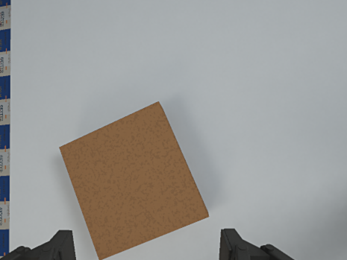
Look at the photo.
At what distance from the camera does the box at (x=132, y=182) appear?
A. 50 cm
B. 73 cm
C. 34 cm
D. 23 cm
C.
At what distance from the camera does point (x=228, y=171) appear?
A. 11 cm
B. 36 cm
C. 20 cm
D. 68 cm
B.
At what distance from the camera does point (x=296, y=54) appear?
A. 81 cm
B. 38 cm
B.
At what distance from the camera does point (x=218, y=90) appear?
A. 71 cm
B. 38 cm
B.
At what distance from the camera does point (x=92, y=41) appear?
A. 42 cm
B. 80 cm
A.
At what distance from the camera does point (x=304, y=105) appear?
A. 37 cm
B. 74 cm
A.
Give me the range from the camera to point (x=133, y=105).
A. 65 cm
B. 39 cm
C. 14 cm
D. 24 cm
B.
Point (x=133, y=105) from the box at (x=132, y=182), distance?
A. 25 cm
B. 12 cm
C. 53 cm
B.
